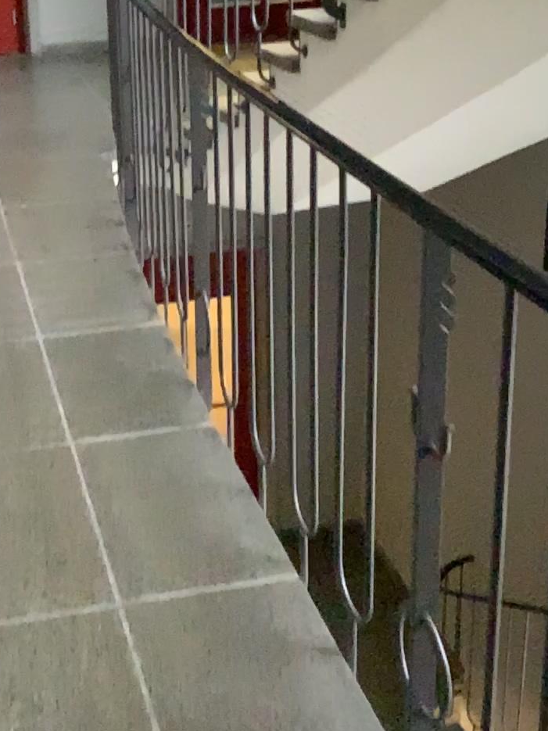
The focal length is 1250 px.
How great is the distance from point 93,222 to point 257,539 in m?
2.24

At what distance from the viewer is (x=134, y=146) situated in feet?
11.3

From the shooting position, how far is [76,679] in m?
2.26

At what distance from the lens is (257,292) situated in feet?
8.82

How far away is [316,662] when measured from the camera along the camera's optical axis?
2318 millimetres

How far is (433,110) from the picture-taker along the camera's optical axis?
4.05m

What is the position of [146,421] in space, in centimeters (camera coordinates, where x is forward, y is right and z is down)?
(318, -32, 14)

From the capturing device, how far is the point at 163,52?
3.27 meters

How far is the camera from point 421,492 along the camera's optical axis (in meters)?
1.85

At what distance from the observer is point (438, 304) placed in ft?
5.88

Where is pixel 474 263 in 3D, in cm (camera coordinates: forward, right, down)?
(176, 28, -14)

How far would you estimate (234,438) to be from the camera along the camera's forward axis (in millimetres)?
3039

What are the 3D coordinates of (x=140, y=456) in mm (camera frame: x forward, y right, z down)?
(3010, -319, 217)
